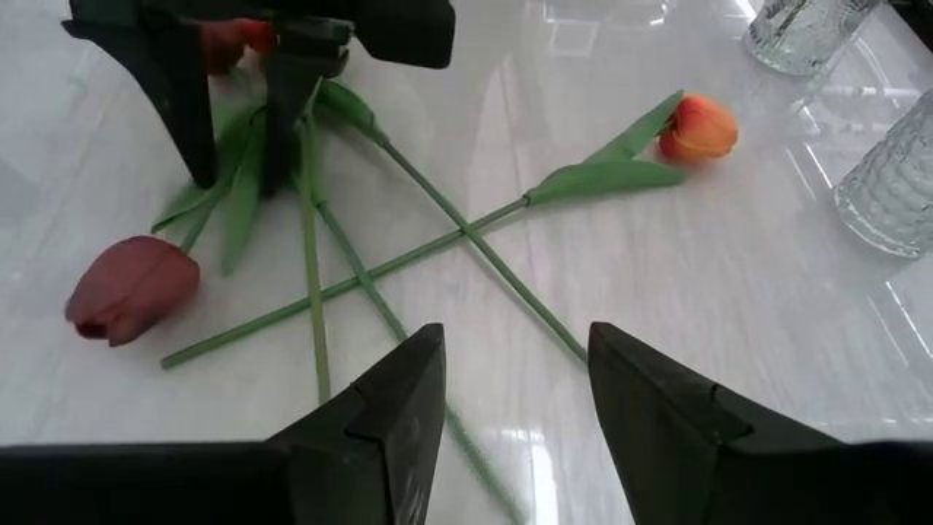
(1) Suppose the orange tulip at (697,130) gets towed away from the crossed stems at (423,250). Which side of the orange tulip at (697,130) is at the front, left or right?
Solution: right
(2) Would a robot that believes the orange tulip at (697,130) is further right than the crossed stems at (423,250) in this view be mistaken?
Solution: no
